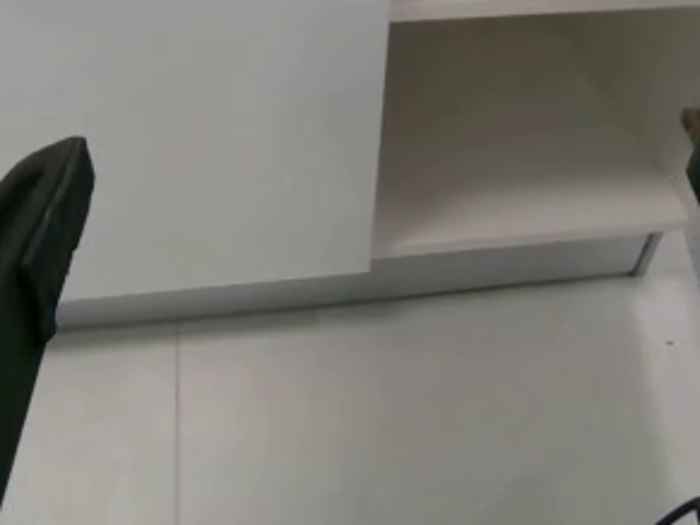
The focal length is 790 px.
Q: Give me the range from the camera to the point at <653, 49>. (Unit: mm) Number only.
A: 893
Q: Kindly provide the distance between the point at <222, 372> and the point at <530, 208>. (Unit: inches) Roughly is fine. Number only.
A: 15
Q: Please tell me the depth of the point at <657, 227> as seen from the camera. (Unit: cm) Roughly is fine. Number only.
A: 86
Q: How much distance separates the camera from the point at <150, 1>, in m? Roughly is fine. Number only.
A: 0.57
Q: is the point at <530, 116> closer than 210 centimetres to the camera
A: yes
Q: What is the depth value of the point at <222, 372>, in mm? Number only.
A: 850
